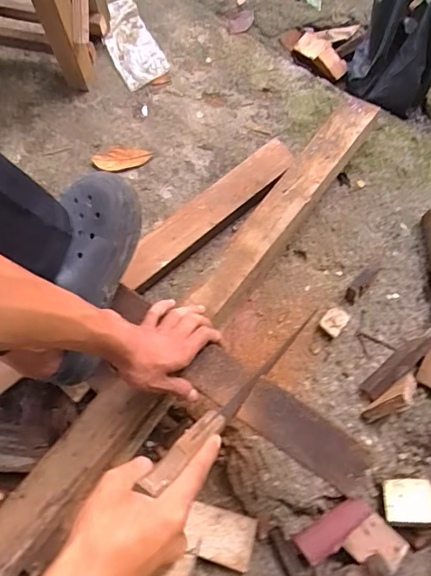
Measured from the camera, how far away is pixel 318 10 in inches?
36.00

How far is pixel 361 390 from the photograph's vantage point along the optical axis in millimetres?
675

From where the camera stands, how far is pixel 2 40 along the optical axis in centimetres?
86.1

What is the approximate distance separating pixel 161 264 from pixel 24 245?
0.816 ft

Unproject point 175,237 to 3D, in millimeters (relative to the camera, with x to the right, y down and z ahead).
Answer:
(-63, -79, 717)

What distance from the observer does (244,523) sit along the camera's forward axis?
62.2 cm

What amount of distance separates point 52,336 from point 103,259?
173 mm

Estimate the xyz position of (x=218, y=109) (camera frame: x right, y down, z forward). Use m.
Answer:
(0.006, -0.330, 0.836)

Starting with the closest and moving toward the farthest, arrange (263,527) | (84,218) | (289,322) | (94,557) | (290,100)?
1. (94,557)
2. (84,218)
3. (263,527)
4. (289,322)
5. (290,100)

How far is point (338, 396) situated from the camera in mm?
678

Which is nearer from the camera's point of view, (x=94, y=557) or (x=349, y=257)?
(x=94, y=557)

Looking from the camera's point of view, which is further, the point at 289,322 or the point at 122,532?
the point at 289,322

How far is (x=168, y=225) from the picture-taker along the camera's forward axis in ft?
2.38

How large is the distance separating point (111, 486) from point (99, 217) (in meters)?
0.31

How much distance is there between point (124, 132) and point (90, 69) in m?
0.13

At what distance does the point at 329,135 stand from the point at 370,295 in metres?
0.25

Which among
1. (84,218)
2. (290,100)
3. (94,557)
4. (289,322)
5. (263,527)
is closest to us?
(94,557)

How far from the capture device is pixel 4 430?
2.173 feet

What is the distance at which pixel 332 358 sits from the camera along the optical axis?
69.3 cm

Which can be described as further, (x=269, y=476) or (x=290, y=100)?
(x=290, y=100)

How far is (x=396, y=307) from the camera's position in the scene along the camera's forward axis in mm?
714

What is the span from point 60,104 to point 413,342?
734 millimetres

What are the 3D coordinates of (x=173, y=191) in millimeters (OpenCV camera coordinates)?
(-73, -165, 787)
